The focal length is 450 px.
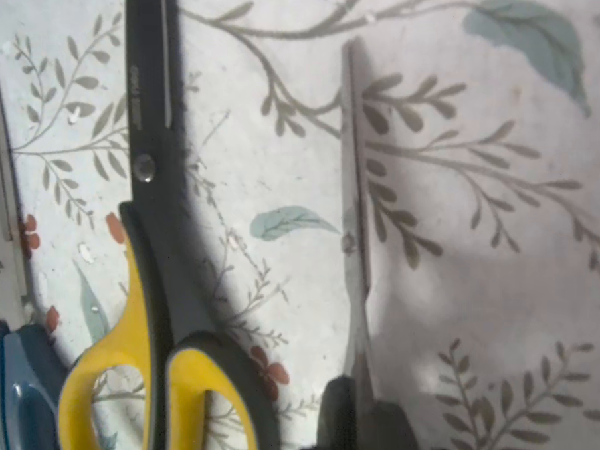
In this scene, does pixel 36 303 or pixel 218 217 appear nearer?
pixel 218 217

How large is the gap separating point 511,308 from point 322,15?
71 mm

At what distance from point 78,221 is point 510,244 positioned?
134mm

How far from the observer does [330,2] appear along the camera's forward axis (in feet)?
0.32

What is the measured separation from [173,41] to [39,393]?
0.12 metres

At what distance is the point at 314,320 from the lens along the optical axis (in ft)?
0.36

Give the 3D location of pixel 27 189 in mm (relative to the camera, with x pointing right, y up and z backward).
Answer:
(-91, 12, -170)

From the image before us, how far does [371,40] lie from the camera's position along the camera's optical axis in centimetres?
9.2

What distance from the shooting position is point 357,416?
9.5 cm

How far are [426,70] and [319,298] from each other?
55 millimetres

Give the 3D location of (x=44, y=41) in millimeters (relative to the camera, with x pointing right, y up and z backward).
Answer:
(-77, 53, -153)

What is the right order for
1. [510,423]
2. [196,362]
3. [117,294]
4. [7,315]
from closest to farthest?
[510,423] < [196,362] < [117,294] < [7,315]

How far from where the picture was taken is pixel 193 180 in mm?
127

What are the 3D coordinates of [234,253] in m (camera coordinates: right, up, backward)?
(-0.016, -0.007, -0.122)

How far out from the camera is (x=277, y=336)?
118mm

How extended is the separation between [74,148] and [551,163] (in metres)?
0.14

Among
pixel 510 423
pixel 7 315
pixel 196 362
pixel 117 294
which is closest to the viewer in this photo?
pixel 510 423

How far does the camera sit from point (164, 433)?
12.9cm

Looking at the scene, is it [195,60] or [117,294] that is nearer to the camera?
[195,60]

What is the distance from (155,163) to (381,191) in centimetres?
6.1

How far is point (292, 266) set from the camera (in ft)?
0.37

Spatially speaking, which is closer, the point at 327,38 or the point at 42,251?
the point at 327,38

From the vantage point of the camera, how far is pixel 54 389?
0.17 m
